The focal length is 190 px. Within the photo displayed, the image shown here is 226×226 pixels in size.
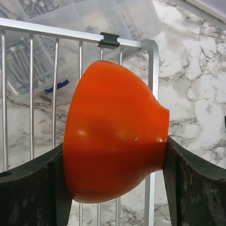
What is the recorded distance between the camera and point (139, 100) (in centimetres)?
11.3

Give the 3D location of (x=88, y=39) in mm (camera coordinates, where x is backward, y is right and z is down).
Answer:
(-183, -24, -71)

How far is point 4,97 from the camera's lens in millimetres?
184

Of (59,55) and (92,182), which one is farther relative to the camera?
(59,55)

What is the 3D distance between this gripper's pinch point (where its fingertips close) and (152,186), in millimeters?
74

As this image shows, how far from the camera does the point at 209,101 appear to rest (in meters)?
0.341

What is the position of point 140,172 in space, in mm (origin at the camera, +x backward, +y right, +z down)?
(-111, 17, 36)

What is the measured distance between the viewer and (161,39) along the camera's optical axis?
29.8cm

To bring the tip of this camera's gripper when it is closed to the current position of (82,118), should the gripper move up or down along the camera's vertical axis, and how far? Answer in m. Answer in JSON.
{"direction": "up", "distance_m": 0.018}

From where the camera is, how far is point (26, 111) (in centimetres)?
23.3

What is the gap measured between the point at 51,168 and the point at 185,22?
33.0 centimetres

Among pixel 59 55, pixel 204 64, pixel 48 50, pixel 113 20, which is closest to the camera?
pixel 48 50

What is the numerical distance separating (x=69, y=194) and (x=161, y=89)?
0.768 ft

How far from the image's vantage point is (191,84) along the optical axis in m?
0.323

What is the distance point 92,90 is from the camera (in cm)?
10.8

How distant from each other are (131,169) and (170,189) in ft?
0.089

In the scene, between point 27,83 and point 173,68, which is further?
point 173,68

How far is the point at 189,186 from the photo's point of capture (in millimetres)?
72

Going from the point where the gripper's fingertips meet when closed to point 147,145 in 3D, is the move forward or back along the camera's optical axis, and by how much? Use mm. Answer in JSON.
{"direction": "back", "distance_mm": 40}

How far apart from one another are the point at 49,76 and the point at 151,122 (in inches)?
5.26

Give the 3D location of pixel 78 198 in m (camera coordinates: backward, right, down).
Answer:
(-0.109, -0.020, 0.050)

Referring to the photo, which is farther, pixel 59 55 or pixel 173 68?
pixel 173 68

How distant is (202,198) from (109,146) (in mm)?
54

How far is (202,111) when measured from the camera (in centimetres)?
33.6

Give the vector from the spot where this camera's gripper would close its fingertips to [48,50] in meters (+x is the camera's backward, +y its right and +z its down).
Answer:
(-0.057, -0.077, -0.088)

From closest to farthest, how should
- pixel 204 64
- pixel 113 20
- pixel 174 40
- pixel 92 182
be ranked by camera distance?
pixel 92 182 < pixel 113 20 < pixel 174 40 < pixel 204 64

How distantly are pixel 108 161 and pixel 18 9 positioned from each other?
0.217 m
